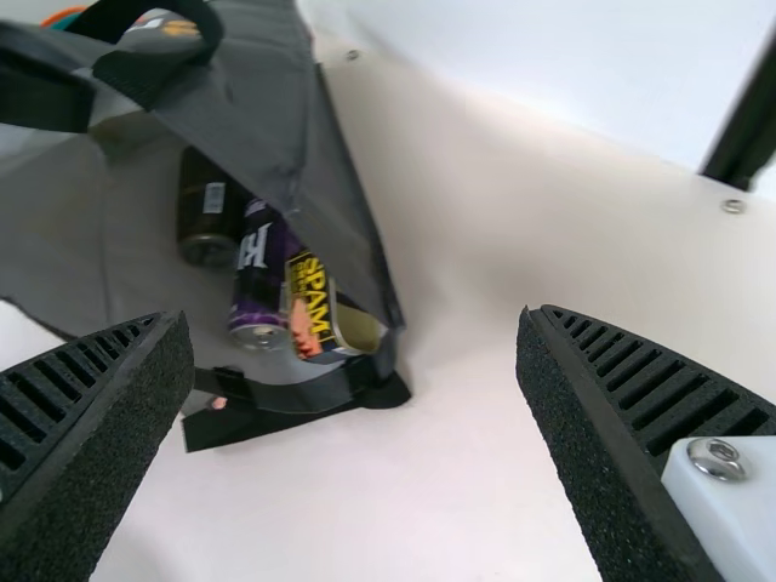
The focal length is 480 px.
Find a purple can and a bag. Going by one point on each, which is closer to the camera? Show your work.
Purple can: pixel (257, 315), depth ≈ 36.6 cm
Bag: pixel (103, 106), depth ≈ 22.5 cm
Depths: 22.5 < 36.6
Closer: bag
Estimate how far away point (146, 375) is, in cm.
9.2
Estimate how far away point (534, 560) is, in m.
0.306
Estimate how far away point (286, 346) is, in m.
0.389
